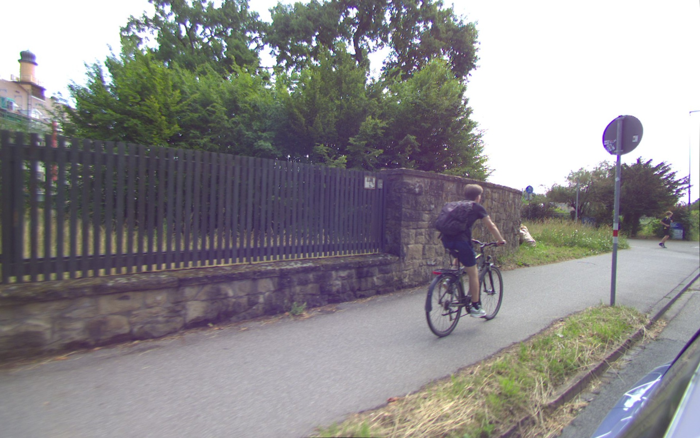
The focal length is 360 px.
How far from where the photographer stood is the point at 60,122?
51.2 feet

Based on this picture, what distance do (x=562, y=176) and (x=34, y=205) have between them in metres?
30.5

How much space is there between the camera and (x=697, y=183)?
22.0 m

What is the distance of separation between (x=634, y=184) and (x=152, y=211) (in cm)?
2786

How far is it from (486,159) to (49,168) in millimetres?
18911

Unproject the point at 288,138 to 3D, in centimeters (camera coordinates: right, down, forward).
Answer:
(-249, -317, 1573)

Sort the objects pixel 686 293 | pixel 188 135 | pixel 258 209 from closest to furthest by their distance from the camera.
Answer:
pixel 258 209 → pixel 686 293 → pixel 188 135

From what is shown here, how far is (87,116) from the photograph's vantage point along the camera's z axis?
16.4 meters

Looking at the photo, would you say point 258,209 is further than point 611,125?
No

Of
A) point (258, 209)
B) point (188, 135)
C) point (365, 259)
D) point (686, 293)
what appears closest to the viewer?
point (258, 209)

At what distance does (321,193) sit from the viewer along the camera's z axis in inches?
209

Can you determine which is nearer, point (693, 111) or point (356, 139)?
point (356, 139)

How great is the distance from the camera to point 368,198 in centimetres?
589

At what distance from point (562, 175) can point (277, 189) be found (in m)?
28.1

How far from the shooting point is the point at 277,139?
51.0ft

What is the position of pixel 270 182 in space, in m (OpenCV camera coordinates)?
(-0.99, -0.41, 4.79)

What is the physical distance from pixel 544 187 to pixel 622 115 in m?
23.4

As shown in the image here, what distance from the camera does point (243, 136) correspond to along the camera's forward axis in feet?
53.4

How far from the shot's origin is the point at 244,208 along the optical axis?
4555mm

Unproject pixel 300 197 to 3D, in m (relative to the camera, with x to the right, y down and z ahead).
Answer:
(-0.62, -0.24, 5.05)

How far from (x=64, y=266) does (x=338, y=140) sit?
14462 mm

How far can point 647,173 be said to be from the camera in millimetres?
22509

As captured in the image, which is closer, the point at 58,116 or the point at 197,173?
the point at 197,173
